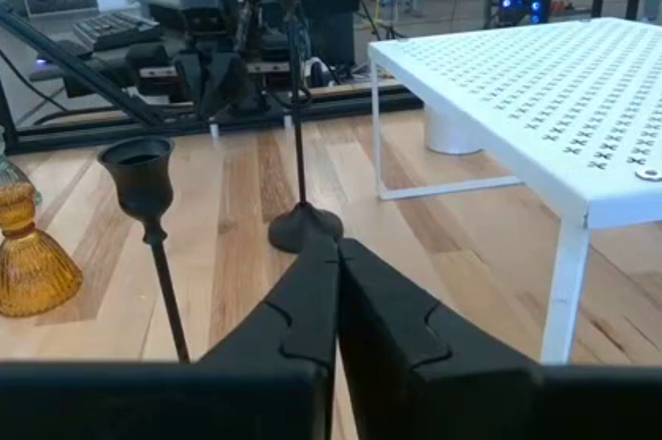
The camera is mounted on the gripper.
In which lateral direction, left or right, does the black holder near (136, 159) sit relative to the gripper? Hmm, left.
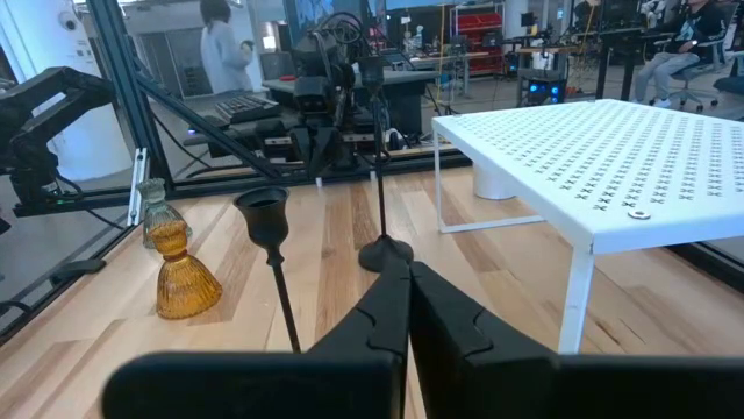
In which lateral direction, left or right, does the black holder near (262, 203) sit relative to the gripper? Hmm, left.
